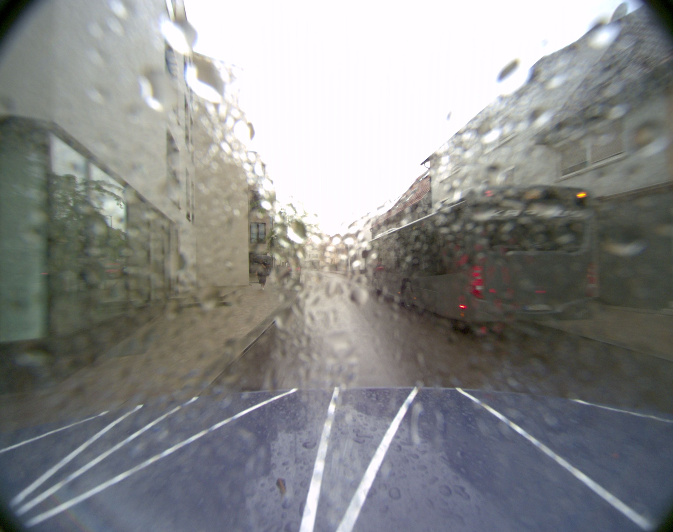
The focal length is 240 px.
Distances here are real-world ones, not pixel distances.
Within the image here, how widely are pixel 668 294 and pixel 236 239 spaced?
672 inches

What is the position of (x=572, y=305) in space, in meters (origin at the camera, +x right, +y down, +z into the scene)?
(4.43, 0.70, 4.46)

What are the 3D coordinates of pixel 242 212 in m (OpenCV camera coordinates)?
(-5.93, -3.49, 14.64)

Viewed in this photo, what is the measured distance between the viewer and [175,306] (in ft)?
26.4

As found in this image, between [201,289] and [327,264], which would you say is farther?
[327,264]

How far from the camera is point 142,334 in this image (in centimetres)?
565

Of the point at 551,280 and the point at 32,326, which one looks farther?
the point at 551,280

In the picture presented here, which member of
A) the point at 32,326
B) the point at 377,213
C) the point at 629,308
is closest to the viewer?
the point at 32,326

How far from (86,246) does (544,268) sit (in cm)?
784

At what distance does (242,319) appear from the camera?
7217mm

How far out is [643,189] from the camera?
641 centimetres

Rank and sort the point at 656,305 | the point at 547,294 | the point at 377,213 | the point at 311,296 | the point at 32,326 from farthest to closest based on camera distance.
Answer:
the point at 377,213, the point at 311,296, the point at 656,305, the point at 547,294, the point at 32,326

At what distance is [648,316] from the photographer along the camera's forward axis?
6.16m

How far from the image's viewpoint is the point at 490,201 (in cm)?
433

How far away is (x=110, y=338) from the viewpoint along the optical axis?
4414 mm

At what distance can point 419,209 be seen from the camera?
1801cm

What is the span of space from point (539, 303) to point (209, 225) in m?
15.2

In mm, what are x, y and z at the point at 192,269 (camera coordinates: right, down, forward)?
(-7803, 60, 12691)

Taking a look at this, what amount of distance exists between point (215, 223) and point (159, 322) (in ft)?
29.0

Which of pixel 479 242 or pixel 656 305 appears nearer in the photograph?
pixel 479 242

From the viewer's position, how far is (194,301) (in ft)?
27.1

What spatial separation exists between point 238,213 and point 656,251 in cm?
1694

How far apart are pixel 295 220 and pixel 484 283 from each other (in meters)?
14.3
